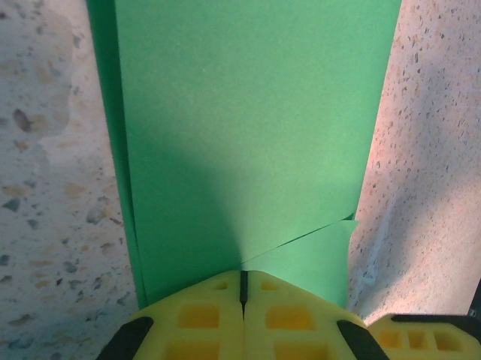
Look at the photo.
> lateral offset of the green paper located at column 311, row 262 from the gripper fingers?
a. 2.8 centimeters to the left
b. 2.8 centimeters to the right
b.
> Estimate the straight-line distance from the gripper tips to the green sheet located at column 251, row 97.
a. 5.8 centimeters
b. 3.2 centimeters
a.
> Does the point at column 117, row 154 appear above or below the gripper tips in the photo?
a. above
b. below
a.
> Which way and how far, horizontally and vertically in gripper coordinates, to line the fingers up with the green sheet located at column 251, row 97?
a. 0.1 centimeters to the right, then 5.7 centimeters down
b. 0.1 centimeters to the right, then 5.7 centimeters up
b.
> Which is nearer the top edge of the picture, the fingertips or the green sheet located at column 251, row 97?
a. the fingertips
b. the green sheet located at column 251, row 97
b.
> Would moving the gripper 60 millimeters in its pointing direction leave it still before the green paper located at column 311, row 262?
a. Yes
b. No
b.
